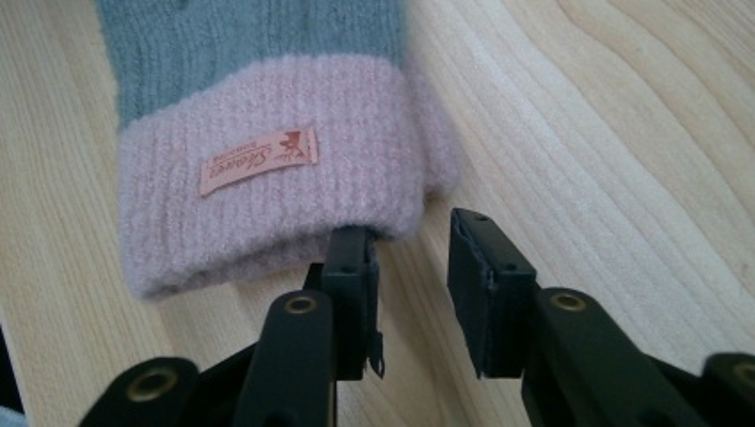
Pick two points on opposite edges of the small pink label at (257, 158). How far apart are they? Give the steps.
Physical size ≈ 3.2 cm
Edges: (202, 175), (316, 141)
Size in pixels = sqrt((316 - 202)^2 + (175 - 141)^2) = 119 px
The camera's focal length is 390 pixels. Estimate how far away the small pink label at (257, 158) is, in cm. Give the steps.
Distance from the camera = focal length * physical size / size in pixels = 390 * 3.2 / 119 = 10.5 cm
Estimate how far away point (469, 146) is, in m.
0.130
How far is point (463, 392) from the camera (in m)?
0.115
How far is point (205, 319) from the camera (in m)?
0.128
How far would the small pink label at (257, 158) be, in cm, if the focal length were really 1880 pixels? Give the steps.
Distance from the camera = focal length * physical size / size in pixels = 1880 * 3.2 / 119 = 50.6 cm
